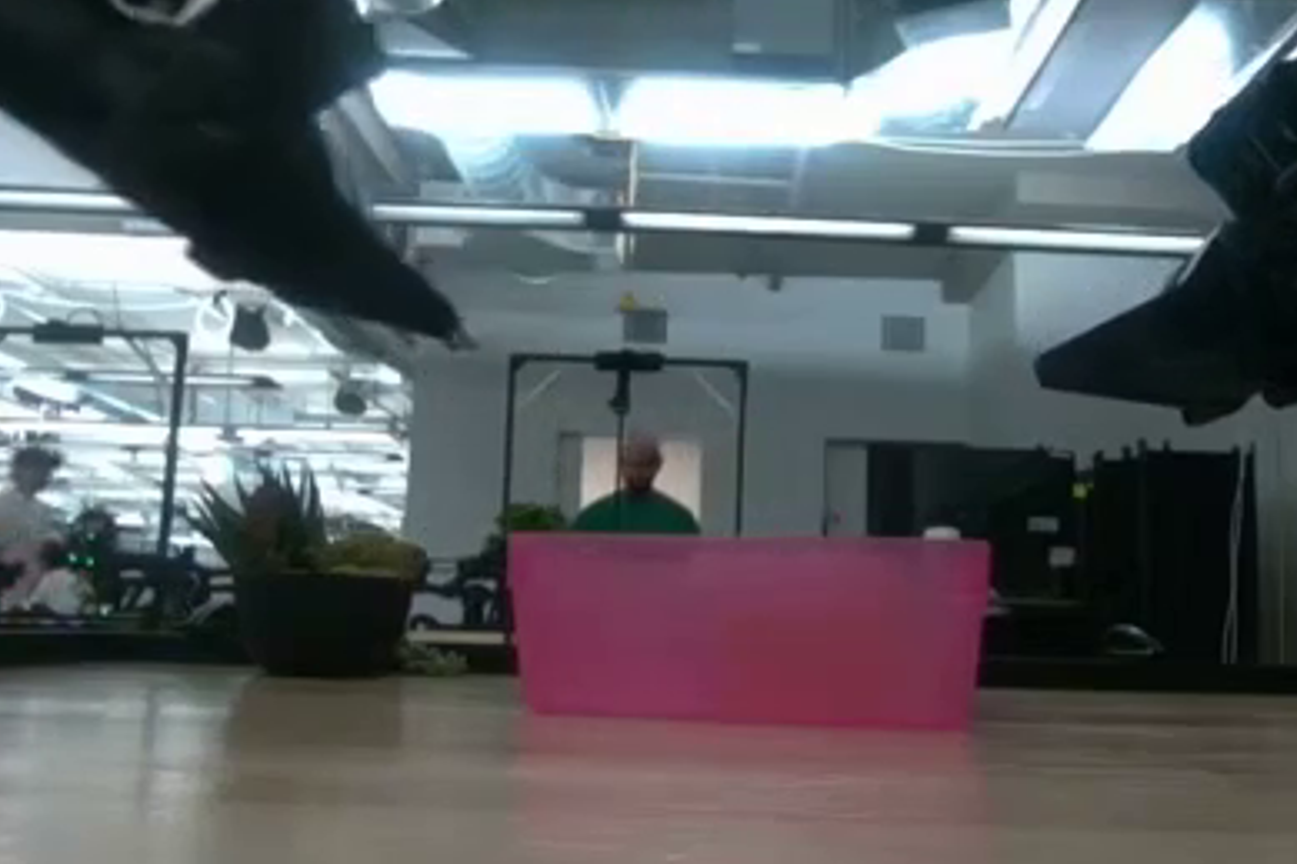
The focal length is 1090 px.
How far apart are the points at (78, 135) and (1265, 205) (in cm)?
43.4
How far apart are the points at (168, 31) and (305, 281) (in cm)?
9.4
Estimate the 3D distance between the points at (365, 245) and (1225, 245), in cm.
30.6
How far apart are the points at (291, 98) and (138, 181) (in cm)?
11.6
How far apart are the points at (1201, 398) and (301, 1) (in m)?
0.363
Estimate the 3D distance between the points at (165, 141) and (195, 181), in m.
0.043
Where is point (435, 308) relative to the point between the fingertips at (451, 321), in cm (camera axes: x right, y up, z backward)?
-0.4, 0.3, 0.9
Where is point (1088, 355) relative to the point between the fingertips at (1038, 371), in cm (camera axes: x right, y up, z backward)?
1.5, 0.5, 1.2
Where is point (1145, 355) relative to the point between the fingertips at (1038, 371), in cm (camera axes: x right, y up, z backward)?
3.3, 0.4, 1.9
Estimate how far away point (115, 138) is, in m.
0.321
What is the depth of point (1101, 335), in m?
0.399
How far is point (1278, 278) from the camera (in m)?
0.368
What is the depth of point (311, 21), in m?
0.392
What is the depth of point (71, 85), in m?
0.382
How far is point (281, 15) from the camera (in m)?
0.391
